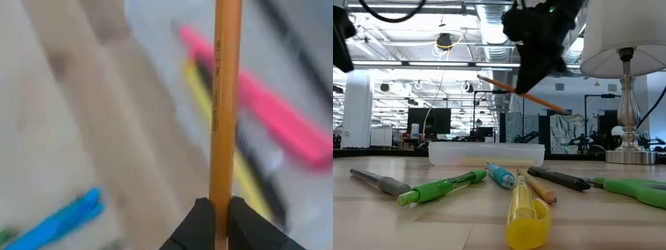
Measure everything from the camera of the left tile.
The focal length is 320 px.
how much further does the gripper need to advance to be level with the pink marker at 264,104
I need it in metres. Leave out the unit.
0.137
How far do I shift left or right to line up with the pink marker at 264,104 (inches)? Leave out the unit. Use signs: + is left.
-1.9
